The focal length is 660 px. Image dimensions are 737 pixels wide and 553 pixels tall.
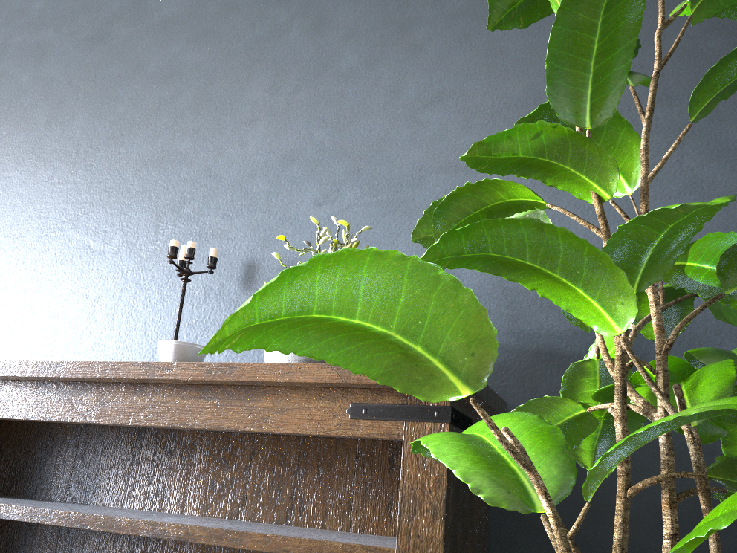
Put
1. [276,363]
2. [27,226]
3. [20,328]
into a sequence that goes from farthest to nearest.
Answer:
[27,226], [20,328], [276,363]

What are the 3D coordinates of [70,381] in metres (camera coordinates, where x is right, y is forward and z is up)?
(-0.70, 1.54, -0.25)

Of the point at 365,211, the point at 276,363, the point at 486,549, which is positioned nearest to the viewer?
the point at 276,363

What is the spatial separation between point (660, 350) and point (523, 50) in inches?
52.0

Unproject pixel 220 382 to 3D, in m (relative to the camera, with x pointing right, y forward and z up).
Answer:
(-0.31, 1.37, -0.22)

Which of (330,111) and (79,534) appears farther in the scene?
(330,111)

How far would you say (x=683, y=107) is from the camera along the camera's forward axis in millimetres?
1679

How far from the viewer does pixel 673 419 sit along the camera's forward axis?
0.61 meters

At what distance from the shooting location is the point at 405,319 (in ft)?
1.80

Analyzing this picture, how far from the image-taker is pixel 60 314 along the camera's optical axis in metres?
2.20

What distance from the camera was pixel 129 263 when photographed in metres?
2.17

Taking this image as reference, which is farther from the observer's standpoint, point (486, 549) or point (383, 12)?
point (383, 12)

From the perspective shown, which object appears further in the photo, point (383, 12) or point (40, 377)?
point (383, 12)

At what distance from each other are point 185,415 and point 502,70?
128 centimetres

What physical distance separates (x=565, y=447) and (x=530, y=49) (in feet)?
4.95

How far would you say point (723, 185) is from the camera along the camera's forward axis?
158 cm

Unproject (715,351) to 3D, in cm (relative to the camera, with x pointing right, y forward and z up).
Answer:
(60, 114, -13)

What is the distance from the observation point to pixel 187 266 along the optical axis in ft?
6.24

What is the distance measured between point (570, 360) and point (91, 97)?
6.55 feet

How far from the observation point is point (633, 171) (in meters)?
1.20

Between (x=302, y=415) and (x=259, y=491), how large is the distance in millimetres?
502

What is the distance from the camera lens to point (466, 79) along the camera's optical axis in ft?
6.36

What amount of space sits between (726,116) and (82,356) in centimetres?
198
